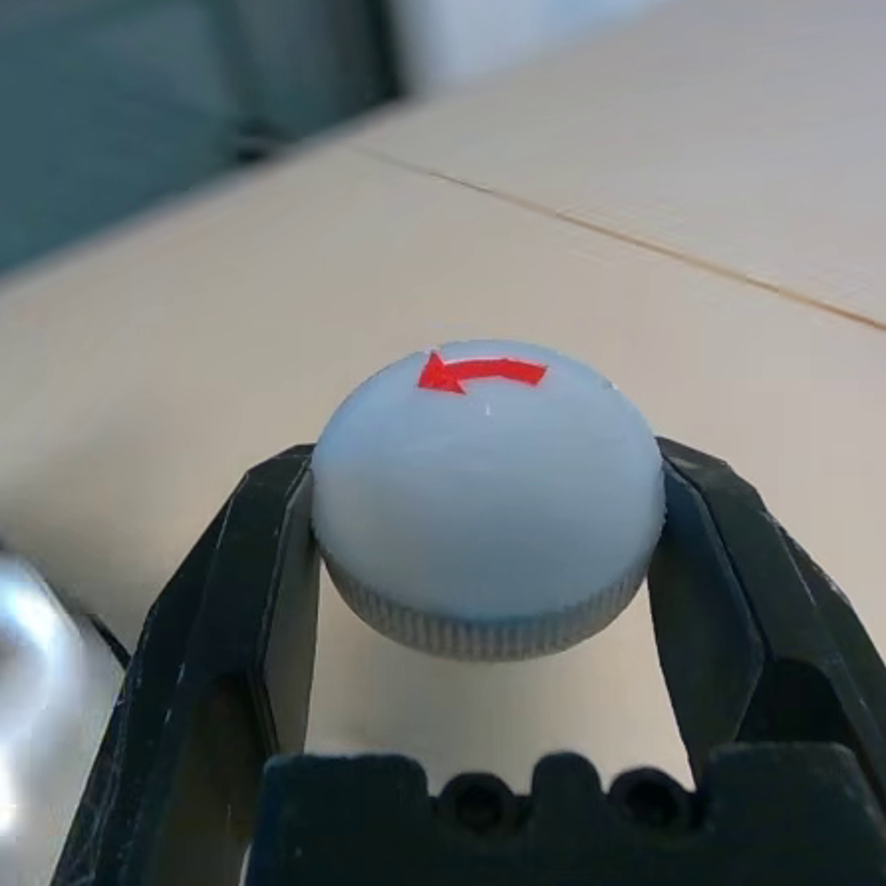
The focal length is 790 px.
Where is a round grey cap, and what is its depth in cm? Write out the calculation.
Location: (489, 481)
Edges: (312, 500), (664, 500)
Apparent size = 664 − 312 = 352 px
Physical size ≈ 5.0 cm
Distance = focal length × physical size ÷ apparent size = 790 × 5.0 ÷ 352 = 11.2 cm
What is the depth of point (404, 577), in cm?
10.3
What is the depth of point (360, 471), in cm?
11.2
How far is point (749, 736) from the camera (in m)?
0.09
